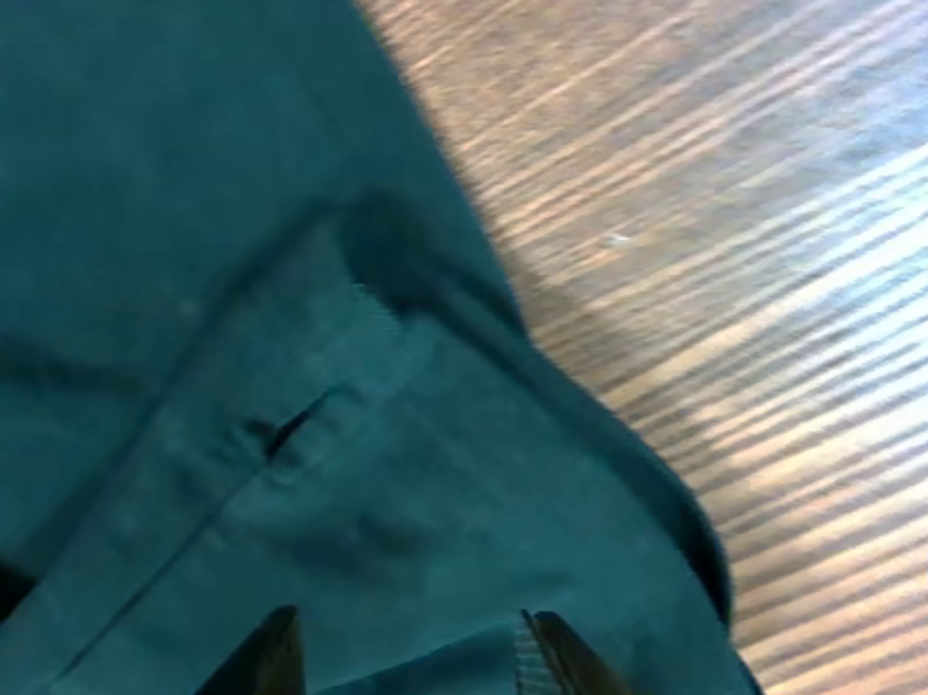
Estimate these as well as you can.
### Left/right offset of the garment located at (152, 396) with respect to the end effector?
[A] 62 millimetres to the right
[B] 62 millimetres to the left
B

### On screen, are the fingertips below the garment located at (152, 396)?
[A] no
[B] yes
B

